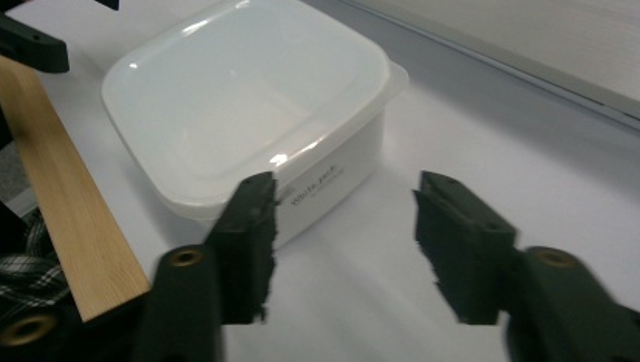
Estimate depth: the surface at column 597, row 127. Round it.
7 inches.
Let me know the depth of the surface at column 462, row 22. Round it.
9 inches.
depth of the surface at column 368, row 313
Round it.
6 inches.
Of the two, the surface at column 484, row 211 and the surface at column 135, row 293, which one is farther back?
The surface at column 135, row 293.
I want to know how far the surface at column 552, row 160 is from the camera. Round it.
7 inches.
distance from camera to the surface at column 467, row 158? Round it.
7 inches.
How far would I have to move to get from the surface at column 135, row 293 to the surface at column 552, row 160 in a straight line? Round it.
10 inches.
